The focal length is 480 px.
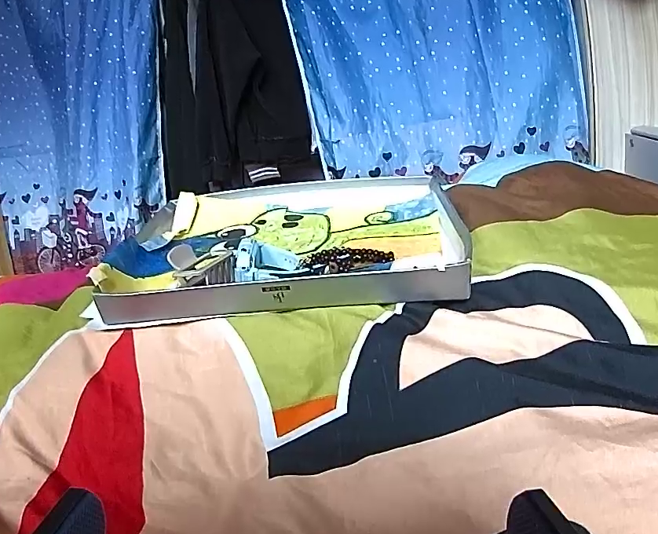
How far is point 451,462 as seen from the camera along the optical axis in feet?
0.96

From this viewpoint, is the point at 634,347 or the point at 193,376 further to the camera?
the point at 193,376

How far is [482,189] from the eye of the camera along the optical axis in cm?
61.7

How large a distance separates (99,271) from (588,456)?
45.4 centimetres

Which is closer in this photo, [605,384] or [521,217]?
[605,384]

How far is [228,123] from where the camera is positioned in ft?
3.84

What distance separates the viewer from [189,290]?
0.40 meters

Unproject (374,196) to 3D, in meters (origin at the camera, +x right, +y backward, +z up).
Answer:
(0.059, -0.613, 0.091)

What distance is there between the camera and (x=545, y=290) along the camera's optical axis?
404mm

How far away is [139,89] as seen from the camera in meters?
1.11

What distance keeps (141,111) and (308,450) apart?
42.36 inches

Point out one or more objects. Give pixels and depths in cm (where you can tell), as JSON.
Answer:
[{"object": "dark beaded bracelet", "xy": [350, 261]}, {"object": "shallow white tray", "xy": [291, 300], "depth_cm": 40.9}]

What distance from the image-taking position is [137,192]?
1185 mm

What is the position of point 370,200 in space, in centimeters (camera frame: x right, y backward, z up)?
(5.3, -61.4, 8.6)

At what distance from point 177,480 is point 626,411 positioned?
1.094 ft

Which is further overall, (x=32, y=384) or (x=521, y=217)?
(x=521, y=217)

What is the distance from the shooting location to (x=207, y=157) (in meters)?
1.20

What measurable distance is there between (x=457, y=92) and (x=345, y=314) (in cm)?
84.4
